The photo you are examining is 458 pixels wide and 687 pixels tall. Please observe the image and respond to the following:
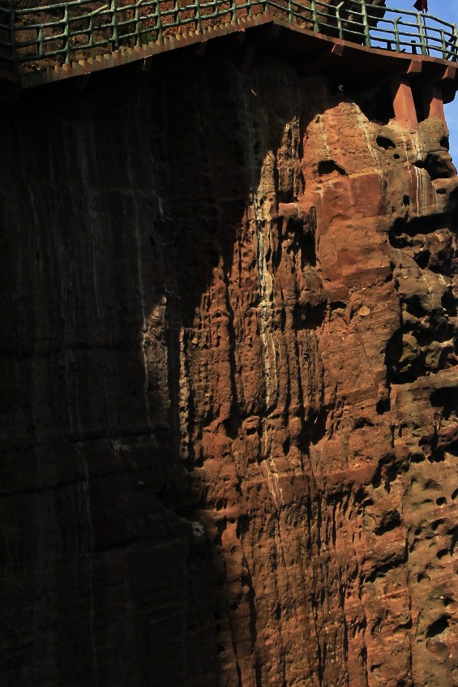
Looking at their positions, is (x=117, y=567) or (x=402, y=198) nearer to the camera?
(x=117, y=567)

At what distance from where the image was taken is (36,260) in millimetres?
22095

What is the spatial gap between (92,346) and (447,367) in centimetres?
941

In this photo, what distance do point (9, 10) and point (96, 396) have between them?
6.14m

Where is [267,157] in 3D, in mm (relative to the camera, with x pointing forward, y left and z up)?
(26845, -739, 3552)

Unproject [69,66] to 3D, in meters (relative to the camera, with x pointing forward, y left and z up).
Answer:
(22.21, 2.53, 4.37)

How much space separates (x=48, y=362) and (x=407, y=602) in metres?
9.52

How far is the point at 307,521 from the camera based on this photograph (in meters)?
26.4

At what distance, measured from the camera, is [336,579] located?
2678 cm

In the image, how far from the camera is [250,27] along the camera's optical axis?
85.0ft

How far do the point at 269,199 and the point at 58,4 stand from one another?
6.07 meters

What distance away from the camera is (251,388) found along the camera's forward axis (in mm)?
25740

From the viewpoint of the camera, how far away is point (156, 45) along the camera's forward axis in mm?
23771

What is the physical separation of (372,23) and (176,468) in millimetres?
11205

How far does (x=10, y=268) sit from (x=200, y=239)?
15.9ft

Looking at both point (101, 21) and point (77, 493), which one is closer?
point (77, 493)

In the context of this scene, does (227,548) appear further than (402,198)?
No

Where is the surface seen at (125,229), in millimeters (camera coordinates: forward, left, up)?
(23758, 1737, 1924)

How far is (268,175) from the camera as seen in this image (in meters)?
26.8

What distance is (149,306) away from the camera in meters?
23.9

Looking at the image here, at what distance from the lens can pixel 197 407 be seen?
24700 millimetres
